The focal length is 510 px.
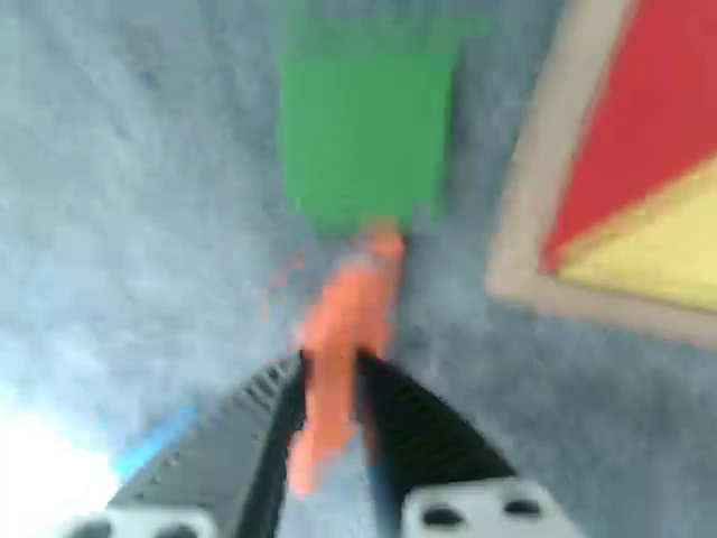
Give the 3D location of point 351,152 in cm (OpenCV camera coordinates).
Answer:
(0.1, -2.3, 10.3)

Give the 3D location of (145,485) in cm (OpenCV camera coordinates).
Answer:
(-3.1, 3.4, 7.9)

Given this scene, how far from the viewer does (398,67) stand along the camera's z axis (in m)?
0.093

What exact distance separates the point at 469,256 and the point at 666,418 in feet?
0.265

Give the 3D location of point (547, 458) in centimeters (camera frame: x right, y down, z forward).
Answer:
(6.1, 5.9, 15.5)

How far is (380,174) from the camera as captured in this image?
10.5 cm

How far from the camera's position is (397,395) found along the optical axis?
0.102 m

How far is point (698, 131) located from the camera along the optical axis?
94 mm

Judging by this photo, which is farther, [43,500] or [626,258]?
[43,500]

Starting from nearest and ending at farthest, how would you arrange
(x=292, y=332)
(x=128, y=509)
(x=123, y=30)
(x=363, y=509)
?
(x=128, y=509)
(x=123, y=30)
(x=292, y=332)
(x=363, y=509)

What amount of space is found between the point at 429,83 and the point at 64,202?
0.295 feet

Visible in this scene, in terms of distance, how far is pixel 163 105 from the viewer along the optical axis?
0.110 meters

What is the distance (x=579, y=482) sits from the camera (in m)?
0.163

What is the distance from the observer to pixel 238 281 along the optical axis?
133 millimetres

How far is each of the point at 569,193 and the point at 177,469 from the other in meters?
0.089

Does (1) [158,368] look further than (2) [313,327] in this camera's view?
Yes

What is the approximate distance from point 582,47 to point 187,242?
0.096 meters

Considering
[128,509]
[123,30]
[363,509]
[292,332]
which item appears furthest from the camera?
[363,509]

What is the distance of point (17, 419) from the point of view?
163 mm

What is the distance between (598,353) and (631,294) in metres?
0.023

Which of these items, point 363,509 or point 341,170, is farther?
point 363,509

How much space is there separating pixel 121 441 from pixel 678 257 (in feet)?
0.552

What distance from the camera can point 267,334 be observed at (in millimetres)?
140
